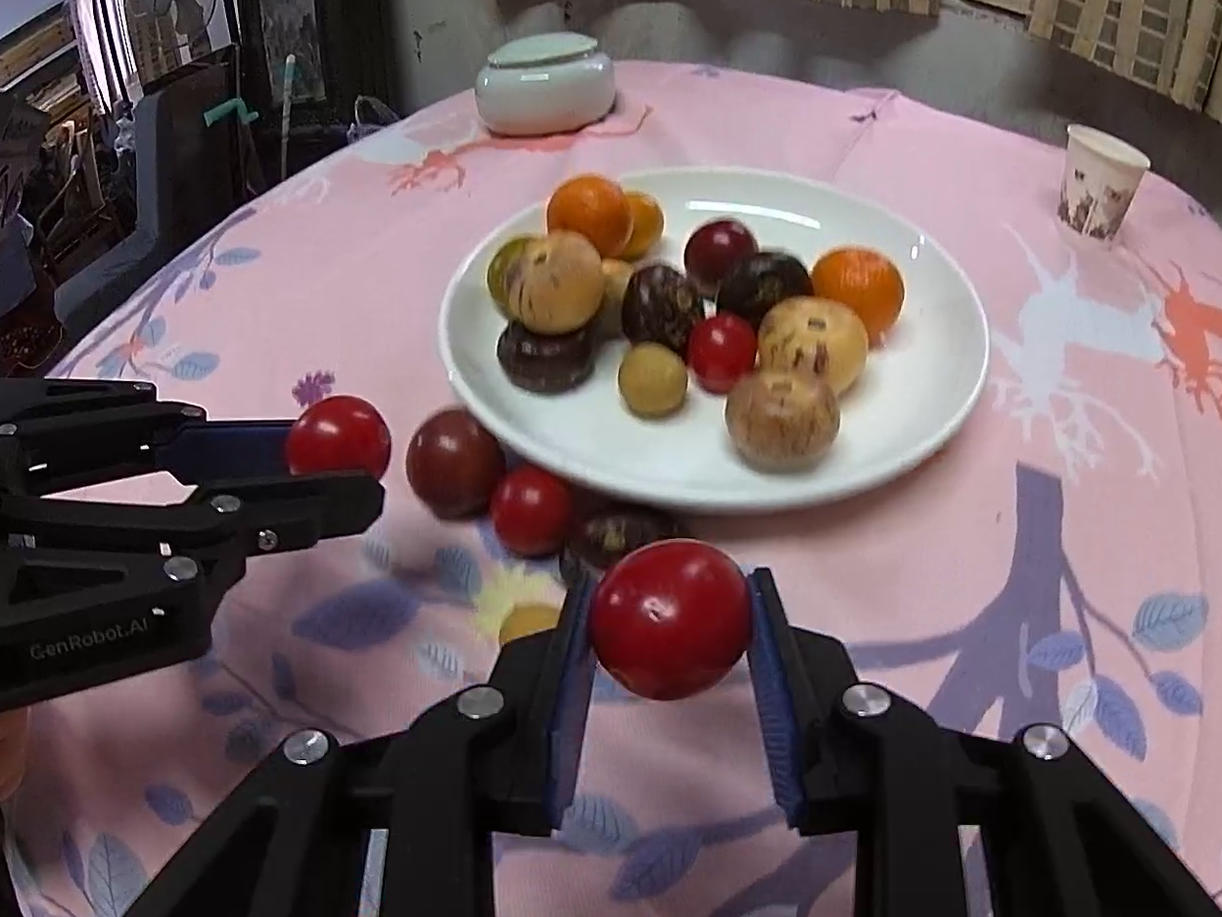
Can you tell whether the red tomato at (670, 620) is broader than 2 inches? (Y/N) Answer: N.
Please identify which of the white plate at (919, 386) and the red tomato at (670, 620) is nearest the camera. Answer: The red tomato, it seems.
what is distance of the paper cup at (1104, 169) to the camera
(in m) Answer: The paper cup at (1104, 169) sits about 0.324 metres away.
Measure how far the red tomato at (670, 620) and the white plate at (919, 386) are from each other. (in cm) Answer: It comes to 19.4 centimetres.
